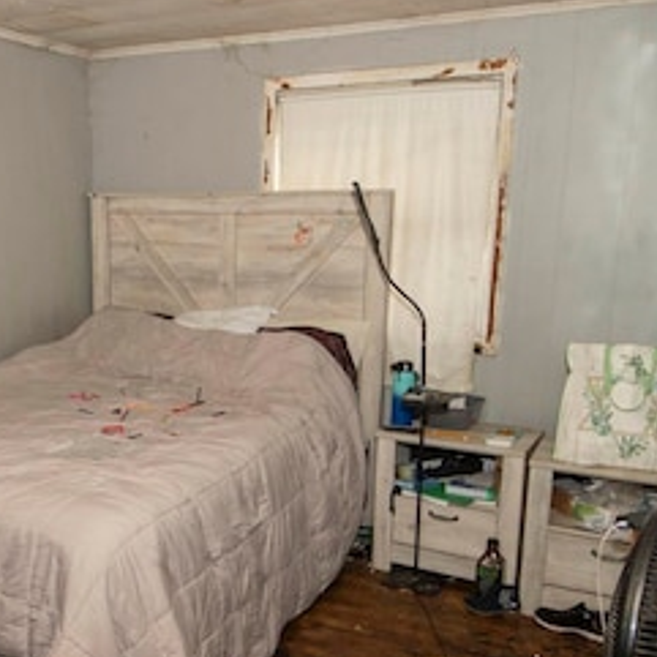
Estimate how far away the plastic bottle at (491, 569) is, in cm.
317.8
